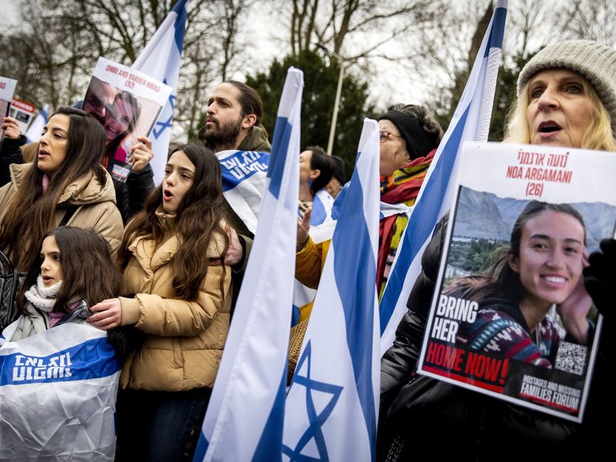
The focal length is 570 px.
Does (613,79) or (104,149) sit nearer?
(613,79)

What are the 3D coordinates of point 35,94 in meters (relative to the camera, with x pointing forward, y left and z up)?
(18.90, 9.04, 4.53)

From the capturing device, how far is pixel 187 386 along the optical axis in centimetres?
236

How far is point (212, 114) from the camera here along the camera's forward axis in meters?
3.42

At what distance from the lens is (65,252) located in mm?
2469

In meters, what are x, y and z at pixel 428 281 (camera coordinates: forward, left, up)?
(1.66, -0.35, -0.15)

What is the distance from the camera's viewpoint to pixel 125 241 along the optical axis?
105 inches

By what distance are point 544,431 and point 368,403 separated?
0.56 meters

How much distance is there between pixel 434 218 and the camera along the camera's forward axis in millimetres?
2391

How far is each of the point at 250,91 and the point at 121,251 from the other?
142 cm

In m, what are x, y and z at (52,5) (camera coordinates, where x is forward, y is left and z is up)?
(14.42, 6.47, 5.72)

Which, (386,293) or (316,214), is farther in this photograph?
(316,214)

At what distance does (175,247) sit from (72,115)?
1.12 meters

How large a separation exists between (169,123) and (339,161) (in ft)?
8.52

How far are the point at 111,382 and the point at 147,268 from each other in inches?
19.7

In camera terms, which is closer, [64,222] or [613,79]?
[613,79]

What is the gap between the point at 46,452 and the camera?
215 centimetres

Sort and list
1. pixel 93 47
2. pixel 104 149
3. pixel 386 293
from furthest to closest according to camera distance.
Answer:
pixel 93 47
pixel 104 149
pixel 386 293

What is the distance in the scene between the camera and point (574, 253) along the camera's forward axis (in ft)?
4.18

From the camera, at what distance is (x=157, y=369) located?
7.74 ft

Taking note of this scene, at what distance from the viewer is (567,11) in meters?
15.0

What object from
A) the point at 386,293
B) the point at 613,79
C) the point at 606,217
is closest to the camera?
the point at 606,217

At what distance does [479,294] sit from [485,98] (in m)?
1.51
